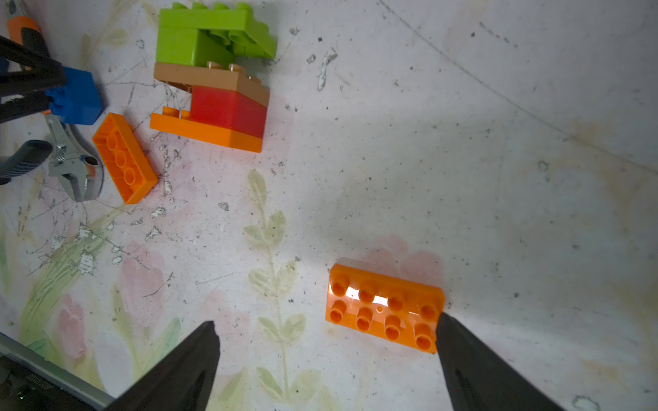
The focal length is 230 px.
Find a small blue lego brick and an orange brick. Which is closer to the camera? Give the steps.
Small blue lego brick: at (76, 106), depth ≈ 19.1 cm
Orange brick: at (394, 309), depth ≈ 12.5 cm
Comparison: 12.5 < 19.1
Closer: orange brick
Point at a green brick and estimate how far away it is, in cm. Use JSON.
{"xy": [186, 46], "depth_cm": 13.4}
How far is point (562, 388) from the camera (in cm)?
11.6
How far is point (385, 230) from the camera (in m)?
0.137
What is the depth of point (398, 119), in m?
0.130
